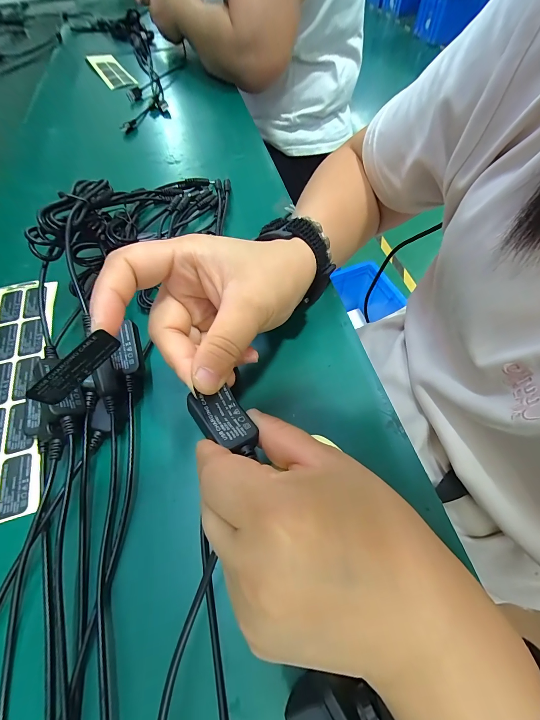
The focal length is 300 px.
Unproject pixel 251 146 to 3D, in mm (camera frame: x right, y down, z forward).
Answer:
(-25, -290, 415)

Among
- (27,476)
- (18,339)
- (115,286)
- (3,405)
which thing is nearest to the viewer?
(115,286)

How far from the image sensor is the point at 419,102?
215 mm

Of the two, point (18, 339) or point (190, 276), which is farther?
point (18, 339)

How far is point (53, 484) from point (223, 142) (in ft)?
1.498

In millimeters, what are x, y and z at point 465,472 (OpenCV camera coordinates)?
(138, 79, 215)

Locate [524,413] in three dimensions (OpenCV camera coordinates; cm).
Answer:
(13.5, 2.8, 16.2)

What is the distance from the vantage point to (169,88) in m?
0.555

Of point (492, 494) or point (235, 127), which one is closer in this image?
point (492, 494)

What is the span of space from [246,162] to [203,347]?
0.372 metres

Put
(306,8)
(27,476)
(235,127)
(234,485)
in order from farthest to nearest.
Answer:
(306,8) > (235,127) > (27,476) > (234,485)

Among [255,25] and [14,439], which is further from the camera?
[255,25]

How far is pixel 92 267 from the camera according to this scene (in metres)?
0.270

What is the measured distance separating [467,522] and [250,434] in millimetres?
212

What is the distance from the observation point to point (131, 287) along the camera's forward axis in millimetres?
139

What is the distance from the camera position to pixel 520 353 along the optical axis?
0.566 feet

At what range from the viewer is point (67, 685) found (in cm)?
14.2

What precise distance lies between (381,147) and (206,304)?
20.2cm

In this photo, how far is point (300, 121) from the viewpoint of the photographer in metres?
0.649

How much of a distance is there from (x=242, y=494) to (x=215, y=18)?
0.766 metres

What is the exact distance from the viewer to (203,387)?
0.147 m

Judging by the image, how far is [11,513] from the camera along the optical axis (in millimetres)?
186

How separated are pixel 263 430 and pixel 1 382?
21.8 cm
